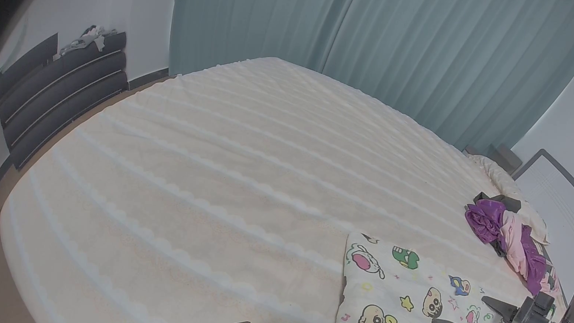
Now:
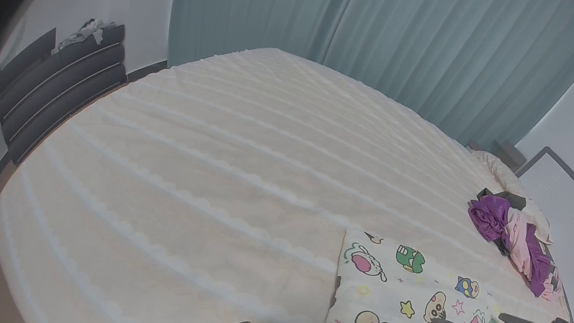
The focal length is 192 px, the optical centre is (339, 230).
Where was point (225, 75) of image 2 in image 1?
[230, 86]
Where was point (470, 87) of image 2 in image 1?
[465, 92]
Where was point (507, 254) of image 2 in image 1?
[503, 255]
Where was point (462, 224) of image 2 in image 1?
[459, 228]
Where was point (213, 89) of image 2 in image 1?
[220, 100]
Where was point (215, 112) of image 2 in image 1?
[224, 123]
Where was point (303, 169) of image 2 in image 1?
[310, 179]
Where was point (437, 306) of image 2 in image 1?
[435, 301]
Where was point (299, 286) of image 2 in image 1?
[311, 285]
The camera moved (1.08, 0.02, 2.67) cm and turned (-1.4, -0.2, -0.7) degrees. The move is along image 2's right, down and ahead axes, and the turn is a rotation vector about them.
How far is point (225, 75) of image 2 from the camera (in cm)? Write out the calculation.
In image 1: (230, 86)
Lens distortion: too large to triangulate
Depth by eye ≈ 43.2 cm
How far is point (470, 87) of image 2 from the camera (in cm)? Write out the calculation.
In image 1: (465, 92)
Lens distortion: too large to triangulate
Depth by eye ≈ 103.3 cm
